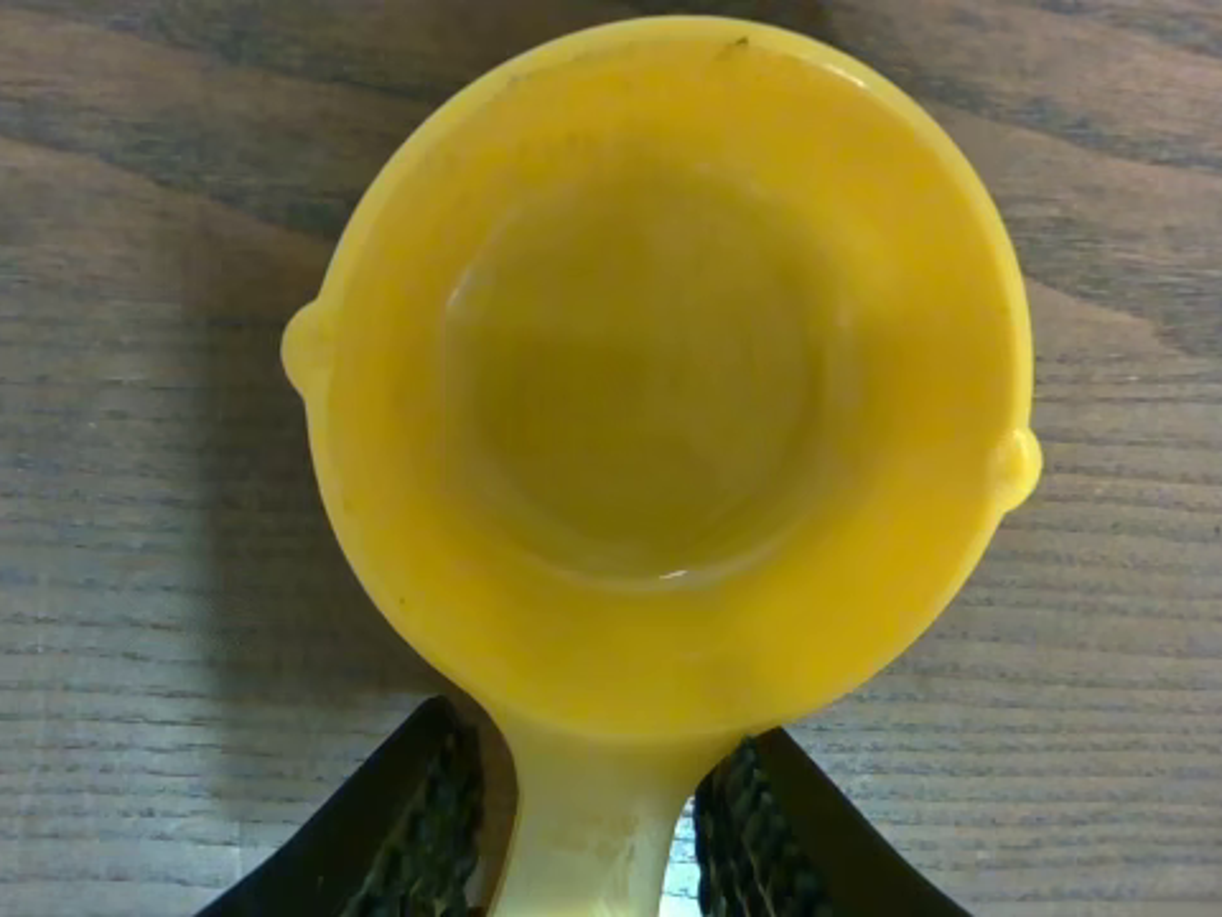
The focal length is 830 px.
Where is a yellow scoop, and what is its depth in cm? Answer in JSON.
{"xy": [658, 340], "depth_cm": 9.5}
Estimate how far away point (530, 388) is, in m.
0.095
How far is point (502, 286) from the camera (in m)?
0.093
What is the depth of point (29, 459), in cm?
9.8
